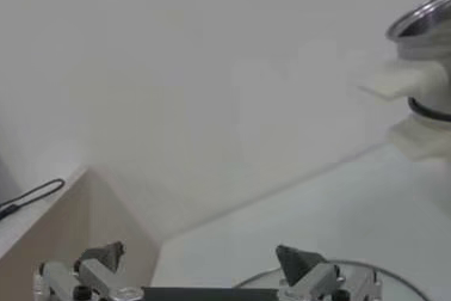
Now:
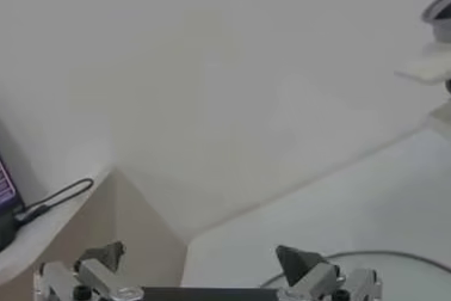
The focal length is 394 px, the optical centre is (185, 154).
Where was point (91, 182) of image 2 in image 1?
[62, 182]
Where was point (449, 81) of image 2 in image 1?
[410, 98]
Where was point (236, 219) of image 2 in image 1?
[209, 223]
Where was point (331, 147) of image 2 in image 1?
[304, 155]
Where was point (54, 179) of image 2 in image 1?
[26, 178]
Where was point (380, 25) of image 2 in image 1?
[354, 38]
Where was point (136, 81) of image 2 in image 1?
[113, 83]
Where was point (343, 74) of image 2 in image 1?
[317, 84]
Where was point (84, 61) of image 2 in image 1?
[61, 61]
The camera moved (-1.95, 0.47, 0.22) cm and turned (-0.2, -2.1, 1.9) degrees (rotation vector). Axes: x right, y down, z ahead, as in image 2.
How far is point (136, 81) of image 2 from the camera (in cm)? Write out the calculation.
Match in image 1: (113, 83)
Lens distortion: small
Without the rotation = (113, 83) rotated by (0.2, 2.1, -1.9) degrees = (125, 84)
Shift in x = 125 − 136 = -11 px
Pixels from centre = 125 − 185 = -60 px
Depth = (focal length × move right − pixels from centre × move ahead) / shift = (394 × (-1.95) − (-60) × 0.22) / (-11) = (-768.3 − (-13.2)) / (-11) = -755.1 / (-11) = 68.6 cm
